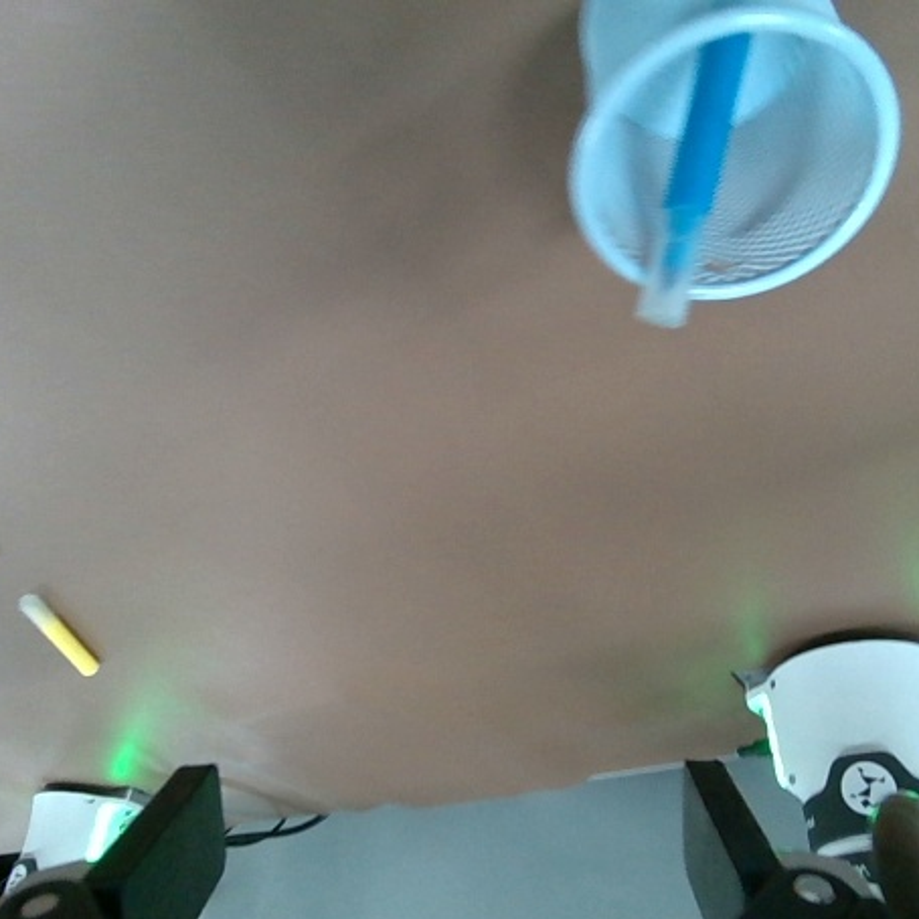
- Point to a blue marker.
= (699,152)
